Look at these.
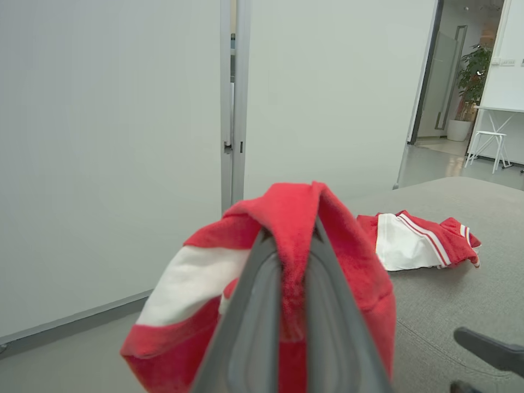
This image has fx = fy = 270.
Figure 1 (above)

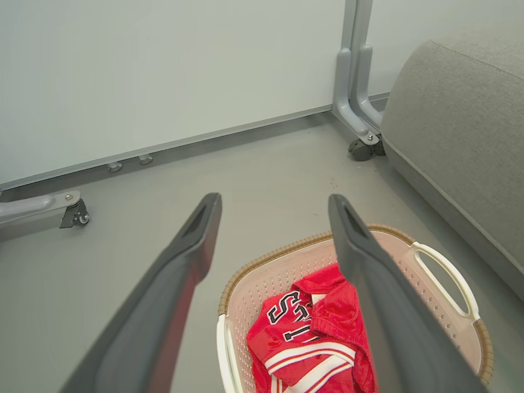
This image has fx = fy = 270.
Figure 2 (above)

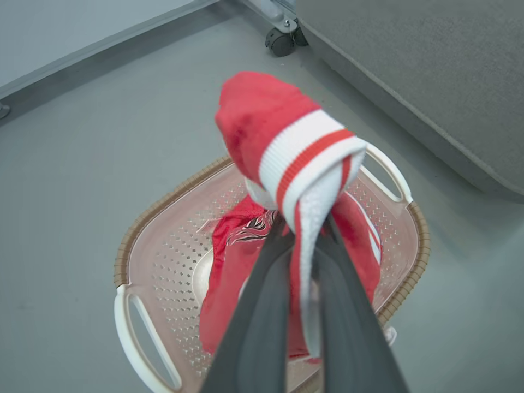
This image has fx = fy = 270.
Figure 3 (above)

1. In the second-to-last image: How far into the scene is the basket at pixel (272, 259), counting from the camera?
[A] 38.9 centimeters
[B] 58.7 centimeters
[A]
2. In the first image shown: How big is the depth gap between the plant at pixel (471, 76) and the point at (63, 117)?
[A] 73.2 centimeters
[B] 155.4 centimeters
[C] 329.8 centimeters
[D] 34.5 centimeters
[C]
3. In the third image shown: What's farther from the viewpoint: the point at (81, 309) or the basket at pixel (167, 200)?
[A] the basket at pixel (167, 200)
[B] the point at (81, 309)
[B]
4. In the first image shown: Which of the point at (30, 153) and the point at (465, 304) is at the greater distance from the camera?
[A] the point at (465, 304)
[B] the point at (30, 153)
[B]
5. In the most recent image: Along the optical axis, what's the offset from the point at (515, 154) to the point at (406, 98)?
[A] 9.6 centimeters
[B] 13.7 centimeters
[A]
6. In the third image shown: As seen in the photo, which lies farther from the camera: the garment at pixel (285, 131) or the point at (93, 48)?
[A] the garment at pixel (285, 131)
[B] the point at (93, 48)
[B]
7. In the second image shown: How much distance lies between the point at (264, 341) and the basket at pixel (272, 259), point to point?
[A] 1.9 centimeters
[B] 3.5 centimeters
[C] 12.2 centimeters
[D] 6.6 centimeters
[C]
